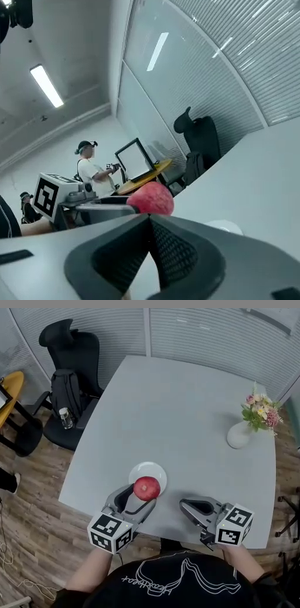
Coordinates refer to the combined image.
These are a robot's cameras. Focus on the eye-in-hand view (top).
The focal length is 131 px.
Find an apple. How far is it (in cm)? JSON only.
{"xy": [152, 200], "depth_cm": 17.2}
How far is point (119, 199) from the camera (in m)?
0.238
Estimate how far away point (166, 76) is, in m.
1.260
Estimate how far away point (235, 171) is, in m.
0.491
